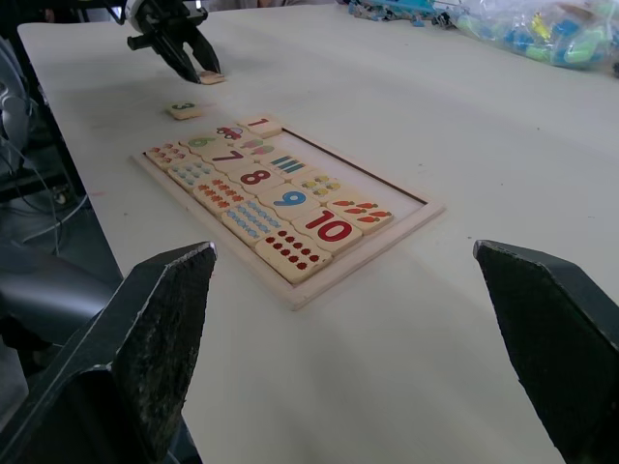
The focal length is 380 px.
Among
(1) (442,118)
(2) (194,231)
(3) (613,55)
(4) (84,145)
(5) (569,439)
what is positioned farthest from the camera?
(3) (613,55)

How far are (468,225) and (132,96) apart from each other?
36.4 cm

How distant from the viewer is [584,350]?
6.3 centimetres

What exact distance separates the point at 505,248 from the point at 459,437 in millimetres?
90

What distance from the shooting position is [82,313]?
428mm

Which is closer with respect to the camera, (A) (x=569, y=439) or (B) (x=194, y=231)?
(A) (x=569, y=439)

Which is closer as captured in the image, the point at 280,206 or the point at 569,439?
the point at 569,439

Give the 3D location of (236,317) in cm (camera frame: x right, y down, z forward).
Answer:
(-3.4, 4.4, 18.3)

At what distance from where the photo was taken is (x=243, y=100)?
404 millimetres

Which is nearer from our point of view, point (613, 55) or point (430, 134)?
point (430, 134)

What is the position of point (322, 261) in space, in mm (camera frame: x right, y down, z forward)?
(8, 19, 206)

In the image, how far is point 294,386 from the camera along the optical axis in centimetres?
15.6

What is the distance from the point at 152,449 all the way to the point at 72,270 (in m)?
0.462

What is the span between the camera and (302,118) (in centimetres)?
36.7

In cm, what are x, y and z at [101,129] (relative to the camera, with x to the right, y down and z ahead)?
(-18.8, -8.9, 34.5)

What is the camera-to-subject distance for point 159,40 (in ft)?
1.400

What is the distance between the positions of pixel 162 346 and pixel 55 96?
0.447 m

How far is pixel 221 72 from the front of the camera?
0.469 meters

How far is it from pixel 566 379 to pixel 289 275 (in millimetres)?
144

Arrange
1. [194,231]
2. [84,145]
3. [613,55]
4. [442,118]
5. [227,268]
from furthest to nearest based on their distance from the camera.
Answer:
[613,55], [442,118], [84,145], [194,231], [227,268]

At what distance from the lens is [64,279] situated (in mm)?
429

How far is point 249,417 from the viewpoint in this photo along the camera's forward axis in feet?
0.477

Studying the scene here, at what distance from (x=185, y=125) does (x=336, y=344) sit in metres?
0.266
